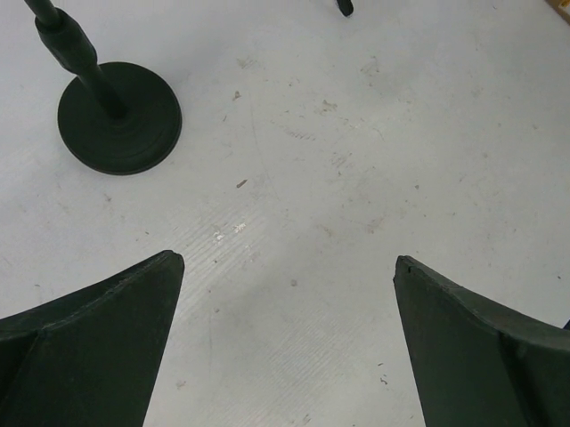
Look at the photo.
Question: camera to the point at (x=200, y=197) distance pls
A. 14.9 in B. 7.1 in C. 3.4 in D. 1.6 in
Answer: A.

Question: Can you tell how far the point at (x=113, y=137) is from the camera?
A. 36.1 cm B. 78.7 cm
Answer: A.

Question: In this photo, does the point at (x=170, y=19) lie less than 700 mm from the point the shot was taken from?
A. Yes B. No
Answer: A.

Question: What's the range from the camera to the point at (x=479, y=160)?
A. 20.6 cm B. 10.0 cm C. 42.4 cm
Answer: C.

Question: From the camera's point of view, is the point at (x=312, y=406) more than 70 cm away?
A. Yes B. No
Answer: B.

